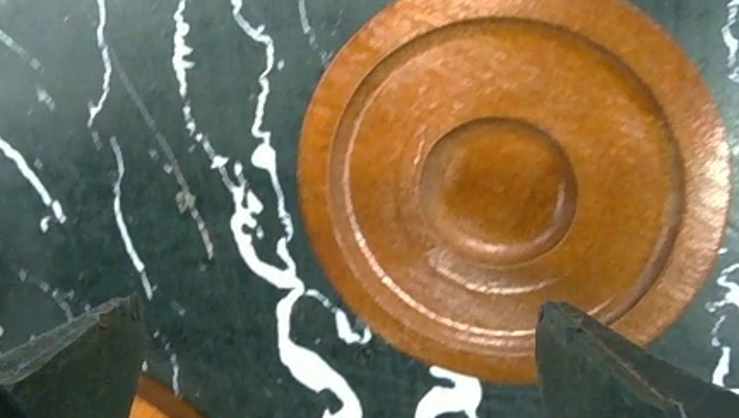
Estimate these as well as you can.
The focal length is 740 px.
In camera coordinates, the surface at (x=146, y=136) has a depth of 22.8 centimeters.
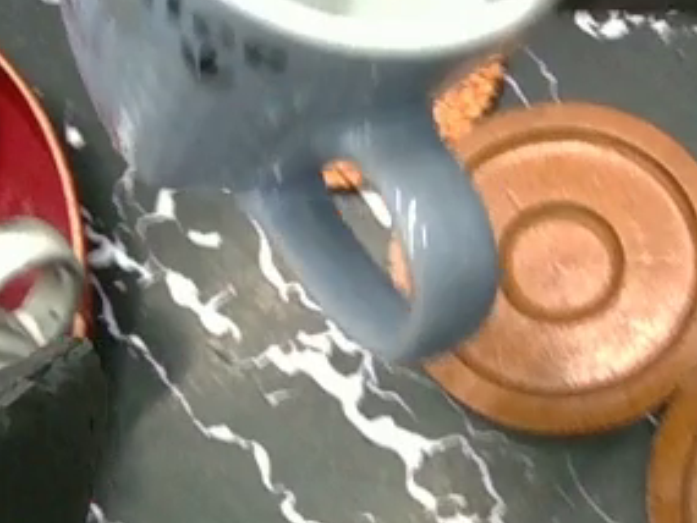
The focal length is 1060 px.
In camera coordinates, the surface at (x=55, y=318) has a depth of 34.4 centimeters.
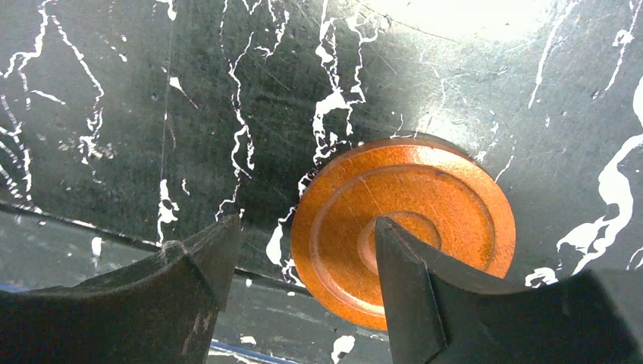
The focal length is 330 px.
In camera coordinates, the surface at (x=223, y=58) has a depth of 14.6 centimeters.
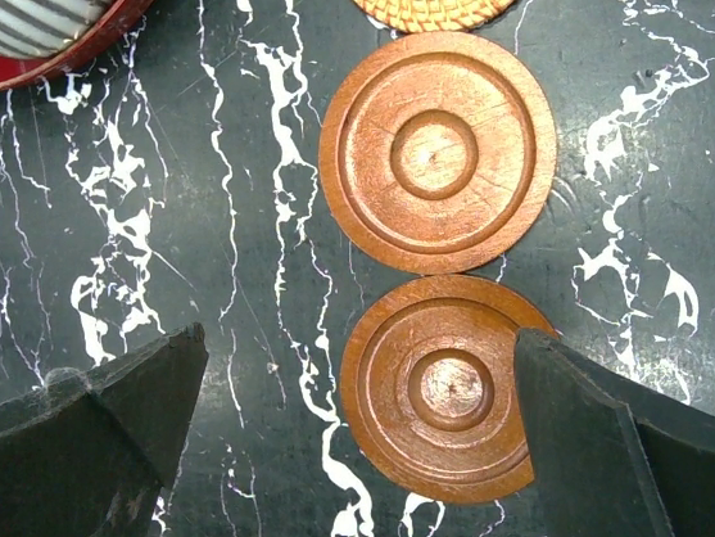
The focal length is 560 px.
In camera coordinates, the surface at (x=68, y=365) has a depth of 33.5 centimeters.
